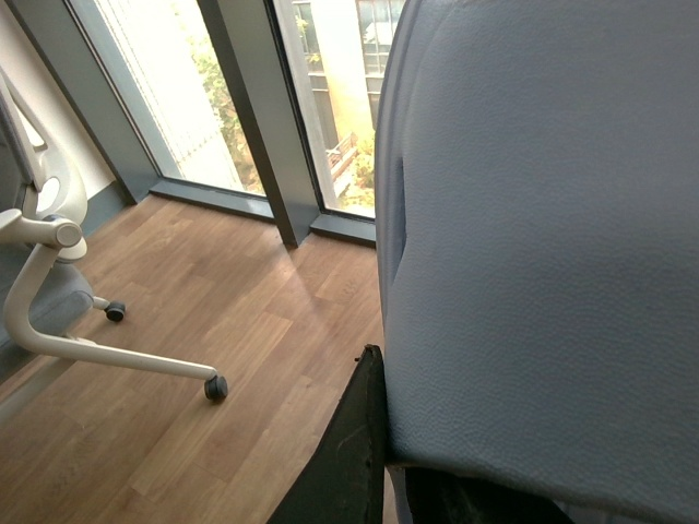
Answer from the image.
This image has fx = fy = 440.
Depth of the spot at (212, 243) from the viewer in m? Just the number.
1.41
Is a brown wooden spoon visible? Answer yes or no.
No.
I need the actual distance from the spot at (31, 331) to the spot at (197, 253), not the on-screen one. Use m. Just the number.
0.75
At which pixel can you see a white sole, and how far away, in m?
No white sole in view.
